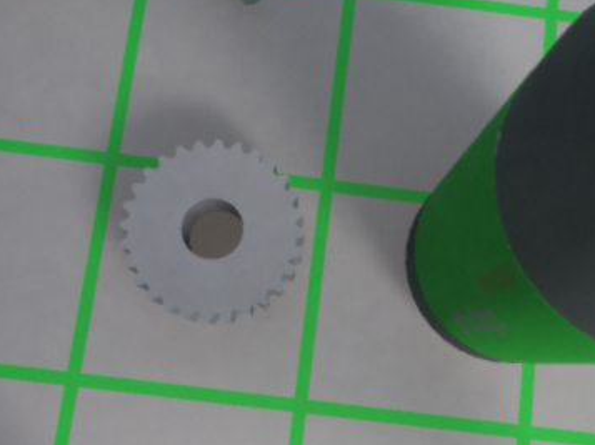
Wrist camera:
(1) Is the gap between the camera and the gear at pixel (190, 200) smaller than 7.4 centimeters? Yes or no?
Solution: No.
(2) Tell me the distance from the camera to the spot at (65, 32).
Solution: 19.2 centimeters.
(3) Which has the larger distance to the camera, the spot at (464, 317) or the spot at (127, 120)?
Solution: The spot at (127, 120).
